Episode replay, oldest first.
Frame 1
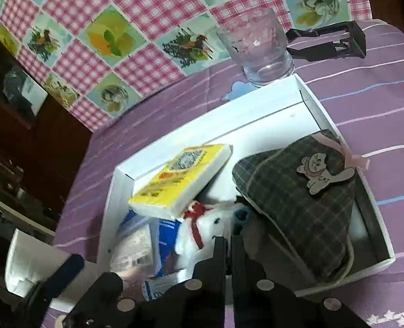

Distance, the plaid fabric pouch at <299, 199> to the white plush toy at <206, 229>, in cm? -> approx. 7.4 cm
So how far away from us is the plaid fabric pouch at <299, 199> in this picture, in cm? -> approx. 10.5 cm
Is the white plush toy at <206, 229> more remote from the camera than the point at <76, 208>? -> no
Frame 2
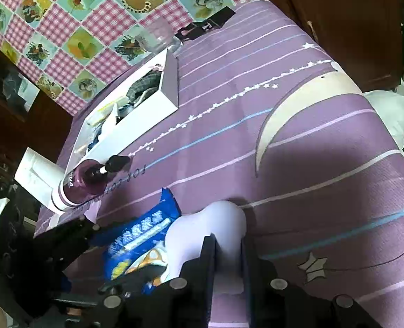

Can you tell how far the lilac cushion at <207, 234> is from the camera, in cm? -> approx. 12.4 cm
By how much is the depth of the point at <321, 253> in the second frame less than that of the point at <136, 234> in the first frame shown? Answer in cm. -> 9.2 cm
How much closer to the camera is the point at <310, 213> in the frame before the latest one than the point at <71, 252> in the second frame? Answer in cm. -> 7.6 cm
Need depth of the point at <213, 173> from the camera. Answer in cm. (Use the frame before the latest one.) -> approx. 20.3 cm
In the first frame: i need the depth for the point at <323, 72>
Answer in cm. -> approx. 22.7 cm
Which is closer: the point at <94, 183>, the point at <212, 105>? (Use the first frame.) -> the point at <212, 105>
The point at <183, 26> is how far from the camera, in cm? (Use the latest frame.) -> approx. 52.5 cm
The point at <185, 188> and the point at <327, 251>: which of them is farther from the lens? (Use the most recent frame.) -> the point at <185, 188>
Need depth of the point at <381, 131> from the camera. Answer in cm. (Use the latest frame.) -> approx. 11.7 cm
